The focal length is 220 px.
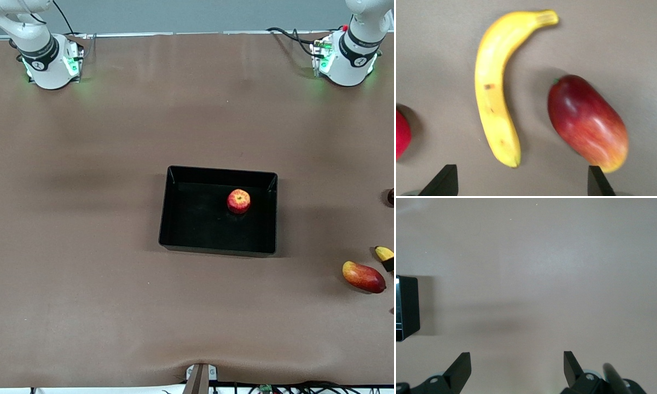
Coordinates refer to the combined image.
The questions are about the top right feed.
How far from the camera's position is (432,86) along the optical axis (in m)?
0.290

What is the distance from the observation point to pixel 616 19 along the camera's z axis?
257 mm

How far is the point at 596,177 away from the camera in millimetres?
132

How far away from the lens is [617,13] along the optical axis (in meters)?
0.255

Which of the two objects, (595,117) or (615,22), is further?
(615,22)

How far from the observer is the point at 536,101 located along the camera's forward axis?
0.926 ft

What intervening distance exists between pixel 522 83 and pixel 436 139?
13.8 cm

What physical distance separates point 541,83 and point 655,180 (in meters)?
0.199

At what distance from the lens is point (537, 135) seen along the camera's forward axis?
0.948ft

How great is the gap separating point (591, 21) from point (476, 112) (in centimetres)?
18.3

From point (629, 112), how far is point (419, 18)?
28.9 cm

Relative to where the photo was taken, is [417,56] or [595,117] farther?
[417,56]

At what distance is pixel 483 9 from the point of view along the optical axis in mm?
270

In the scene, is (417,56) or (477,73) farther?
(417,56)

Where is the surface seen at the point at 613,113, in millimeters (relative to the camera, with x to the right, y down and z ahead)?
(93, 17, 232)

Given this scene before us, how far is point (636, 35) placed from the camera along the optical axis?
25.8cm

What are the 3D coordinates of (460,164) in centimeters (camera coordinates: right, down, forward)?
(-8.9, 8.9, 30.4)
